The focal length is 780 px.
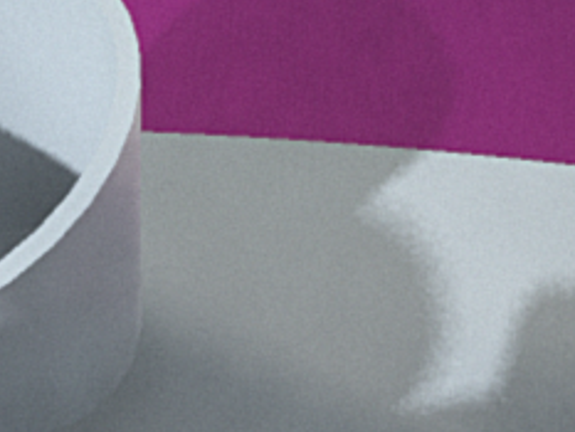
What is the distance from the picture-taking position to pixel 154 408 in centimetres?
15.6

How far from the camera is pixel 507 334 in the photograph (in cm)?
16.7

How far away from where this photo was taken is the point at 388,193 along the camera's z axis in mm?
184

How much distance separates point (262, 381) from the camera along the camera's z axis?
6.29 inches
